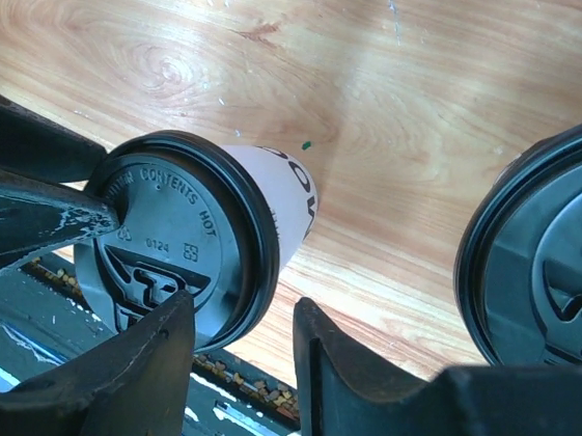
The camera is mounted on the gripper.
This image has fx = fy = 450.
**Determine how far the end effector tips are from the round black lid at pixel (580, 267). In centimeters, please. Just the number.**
9.6

